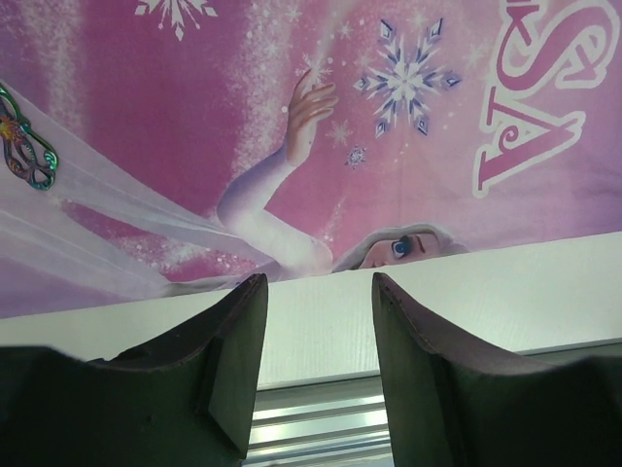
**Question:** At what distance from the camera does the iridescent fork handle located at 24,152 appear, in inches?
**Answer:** approximately 7.9 in

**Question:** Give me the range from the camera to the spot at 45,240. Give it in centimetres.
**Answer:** approximately 22.3 cm

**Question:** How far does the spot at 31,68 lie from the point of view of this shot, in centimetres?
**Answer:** approximately 18.6 cm

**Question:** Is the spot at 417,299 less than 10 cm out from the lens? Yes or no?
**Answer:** no

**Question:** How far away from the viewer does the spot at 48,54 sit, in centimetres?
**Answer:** approximately 18.5 cm

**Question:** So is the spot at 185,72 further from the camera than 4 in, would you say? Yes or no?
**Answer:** yes

